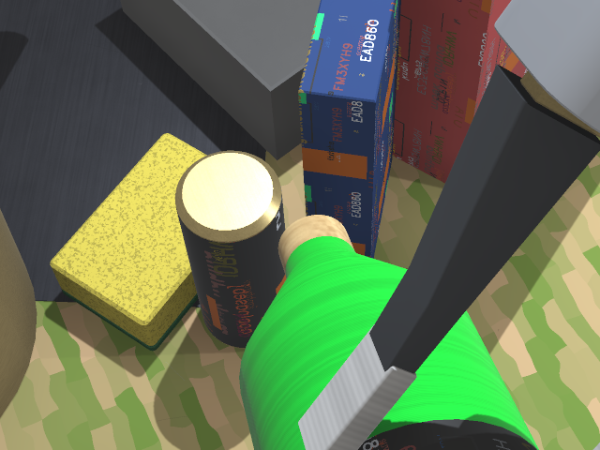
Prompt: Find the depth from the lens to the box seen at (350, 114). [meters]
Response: Relative to the camera, the box seen at (350, 114) sits at a depth of 0.563 m.

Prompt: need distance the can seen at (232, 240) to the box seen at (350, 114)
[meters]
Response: Straight-line distance, the can seen at (232, 240) to the box seen at (350, 114): 0.083 m.

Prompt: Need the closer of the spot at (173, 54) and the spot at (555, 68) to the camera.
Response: In this photo, of the spot at (173, 54) and the spot at (555, 68), the one closer to the camera is the spot at (555, 68).

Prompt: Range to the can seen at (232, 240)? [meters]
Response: The range from the camera to the can seen at (232, 240) is 0.571 m.

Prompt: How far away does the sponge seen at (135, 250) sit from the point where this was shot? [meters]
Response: The sponge seen at (135, 250) lies at roughly 0.676 m from the camera.

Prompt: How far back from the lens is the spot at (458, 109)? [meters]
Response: The depth of the spot at (458, 109) is 0.665 m.

